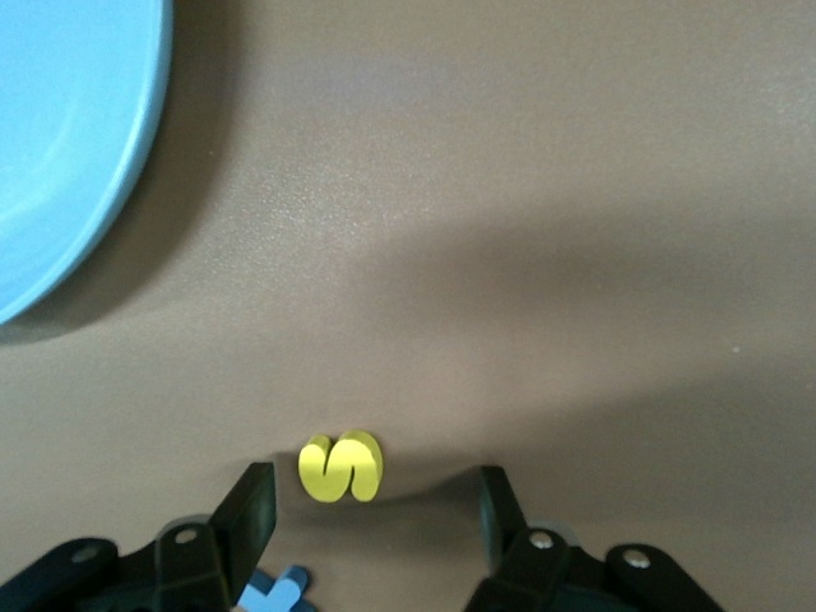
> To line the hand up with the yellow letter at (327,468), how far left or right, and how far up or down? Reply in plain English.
Approximately 1.4 centimeters left and 1.4 centimeters up.
